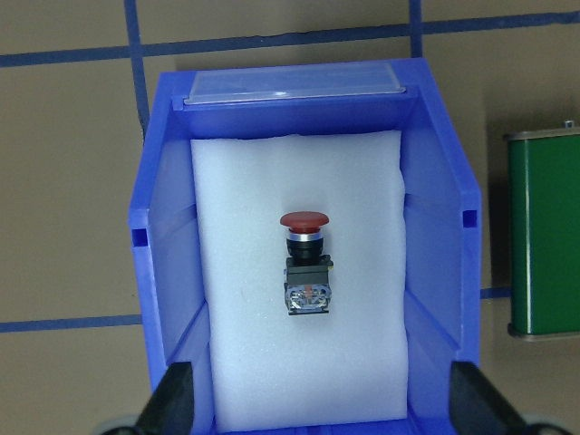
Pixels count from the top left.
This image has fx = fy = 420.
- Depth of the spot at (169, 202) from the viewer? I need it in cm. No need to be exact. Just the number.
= 28
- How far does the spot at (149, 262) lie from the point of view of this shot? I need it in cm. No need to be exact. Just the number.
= 24
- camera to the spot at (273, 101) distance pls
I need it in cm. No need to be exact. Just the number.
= 30
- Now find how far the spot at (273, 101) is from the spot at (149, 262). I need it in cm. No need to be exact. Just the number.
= 14
